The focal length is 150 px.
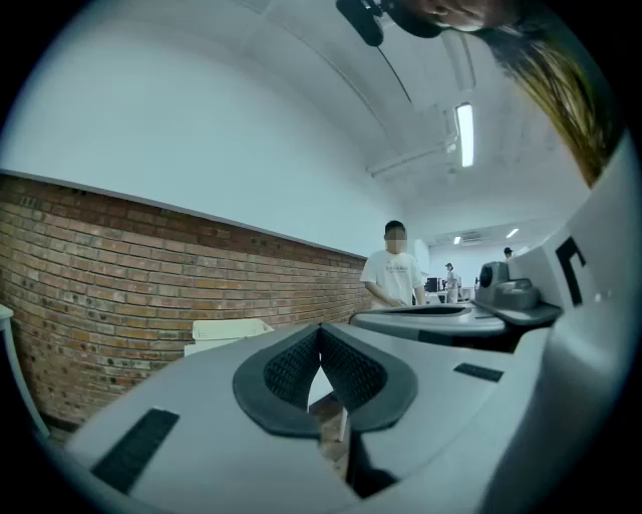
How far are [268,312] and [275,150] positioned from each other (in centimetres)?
110.6

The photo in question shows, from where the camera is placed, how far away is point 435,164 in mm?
2152

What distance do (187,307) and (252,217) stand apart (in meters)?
0.599

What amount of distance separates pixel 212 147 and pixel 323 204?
0.884 meters

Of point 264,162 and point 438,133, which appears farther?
point 438,133

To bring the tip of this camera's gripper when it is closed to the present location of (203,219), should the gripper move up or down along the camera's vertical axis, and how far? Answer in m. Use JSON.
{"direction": "up", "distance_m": 0.243}

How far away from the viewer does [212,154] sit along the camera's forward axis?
23.86 inches

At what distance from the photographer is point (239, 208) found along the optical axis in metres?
0.732

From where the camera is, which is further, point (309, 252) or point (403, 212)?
point (403, 212)

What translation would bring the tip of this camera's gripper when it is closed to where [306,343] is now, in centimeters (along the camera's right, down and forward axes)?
(-1.6, 0.5, -2.2)

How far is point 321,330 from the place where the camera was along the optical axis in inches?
3.85

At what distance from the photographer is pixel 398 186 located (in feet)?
9.583

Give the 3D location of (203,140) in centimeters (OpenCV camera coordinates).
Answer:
(-60.3, -59.2, 55.9)

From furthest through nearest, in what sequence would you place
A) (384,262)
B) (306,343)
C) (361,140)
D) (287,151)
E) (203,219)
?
(361,140)
(384,262)
(287,151)
(203,219)
(306,343)

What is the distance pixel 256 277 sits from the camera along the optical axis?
2.991 ft

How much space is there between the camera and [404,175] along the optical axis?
2561 mm

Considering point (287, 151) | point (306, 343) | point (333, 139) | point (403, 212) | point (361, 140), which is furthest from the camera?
point (403, 212)

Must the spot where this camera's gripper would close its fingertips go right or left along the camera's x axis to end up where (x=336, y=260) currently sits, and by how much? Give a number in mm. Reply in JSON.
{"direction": "right", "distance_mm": 167}

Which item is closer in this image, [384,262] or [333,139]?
[384,262]

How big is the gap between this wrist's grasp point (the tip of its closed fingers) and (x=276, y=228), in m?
0.851

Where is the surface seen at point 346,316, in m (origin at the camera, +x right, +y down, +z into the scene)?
(0.295, 0.678, 1.528)

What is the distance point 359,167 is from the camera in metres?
1.833

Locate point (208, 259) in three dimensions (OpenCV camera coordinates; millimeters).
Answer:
(-606, 34, 720)

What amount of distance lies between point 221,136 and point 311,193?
72.5 centimetres

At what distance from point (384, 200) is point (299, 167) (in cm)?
185.2

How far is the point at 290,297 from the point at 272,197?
2.315 feet

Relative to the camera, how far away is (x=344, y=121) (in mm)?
1635
